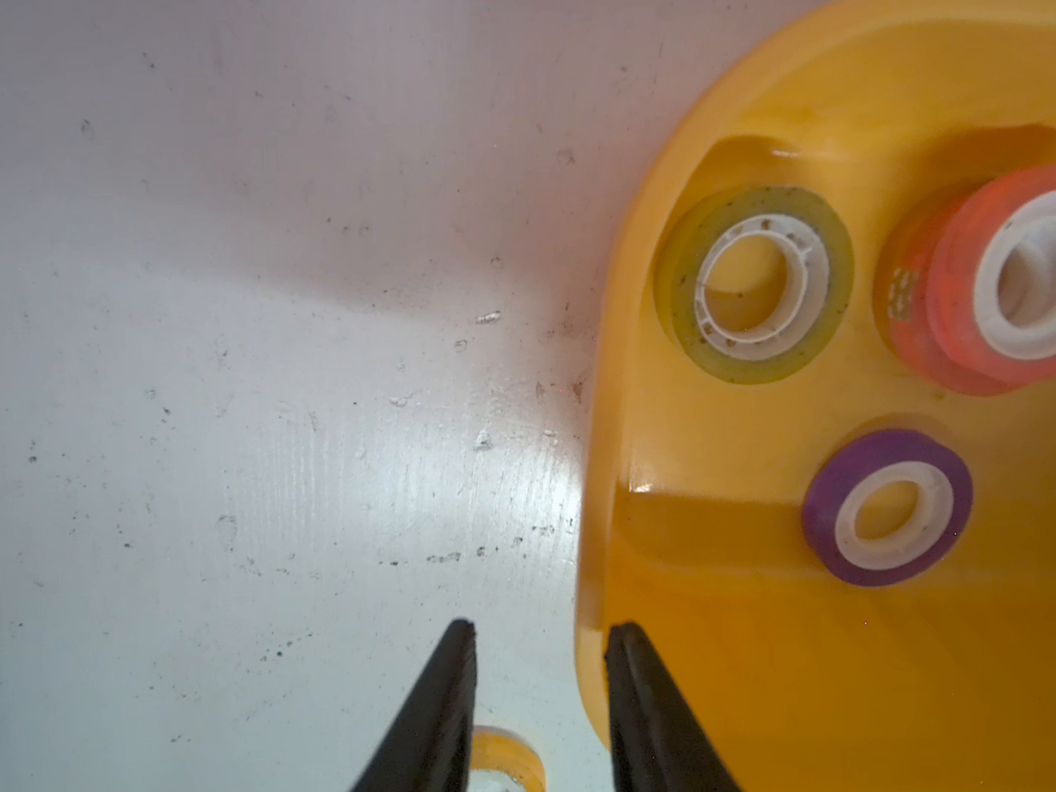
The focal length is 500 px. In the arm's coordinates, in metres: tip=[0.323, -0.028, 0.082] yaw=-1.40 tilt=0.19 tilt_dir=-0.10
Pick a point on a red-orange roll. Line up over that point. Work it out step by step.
Red-orange roll: pixel (1055, 180)
Spot straight below the gripper: (526, 471)
Gap right in the picture ~ 0.131 m
Gap up in the picture ~ 0.084 m
Picture right, in the arm's axes = (cos(yaw), sin(yaw)) = (cos(-1.40), sin(-1.40)) = (0.170, -0.985)
Picture up, in the arm's axes = (-sin(yaw), cos(yaw)) = (0.985, 0.170)
Move = gap right * picture right + gap up * picture up = 0.131 * (0.170, -0.985) + 0.084 * (0.985, 0.170) = (0.105, -0.115) m
Goal = tip + move = (0.323, -0.028) + (0.105, -0.115) = (0.428, -0.143) m
Length of the move = sqrt(0.105**2 + (-0.115)**2) = 0.156 m
Lined up to begin with (within 0.02 m)? 0.156 >= 0.02, so no
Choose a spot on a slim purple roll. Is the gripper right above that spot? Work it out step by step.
Slim purple roll: pixel (819, 511)
Spot straight below the gripper: (526, 471)
Gap right in the picture ~ 0.098 m
Gap up in the picture ~ -0.014 m
Picture right, in the arm's axes = (cos(yaw), sin(yaw)) = (cos(-1.40), sin(-1.40)) = (0.170, -0.985)
Picture up, in the arm's axes = (-sin(yaw), cos(yaw)) = (0.985, 0.170)
Move = gap right * picture right + gap up * picture up = 0.098 * (0.170, -0.985) + (-0.014) * (0.985, 0.170) = (0.003, -0.099) m
Goal = tip + move = (0.323, -0.028) + (0.003, -0.099) = (0.326, -0.127) m
Length of the move = sqrt(0.003**2 + (-0.099)**2) = 0.099 m
Lined up (within 0.02 m)? 0.099 >= 0.02, so no
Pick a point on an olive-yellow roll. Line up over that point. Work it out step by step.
Olive-yellow roll: pixel (676, 294)
Spot straight below the gripper: (526, 471)
Gap right in the picture ~ 0.039 m
Gap up in the picture ~ 0.056 m
Picture right, in the arm's axes = (cos(yaw), sin(yaw)) = (cos(-1.40), sin(-1.40)) = (0.170, -0.985)
Picture up, in the arm's axes = (-sin(yaw), cos(yaw)) = (0.985, 0.170)
Move = gap right * picture right + gap up * picture up = 0.039 * (0.170, -0.985) + 0.056 * (0.985, 0.170) = (0.062, -0.029) m
Goal = tip + move = (0.323, -0.028) + (0.062, -0.029) = (0.385, -0.057) m
Length of the move = sqrt(0.062**2 + (-0.029)**2) = 0.068 m
Lined up to begin with (within 0.02 m)? 0.068 >= 0.02, so no
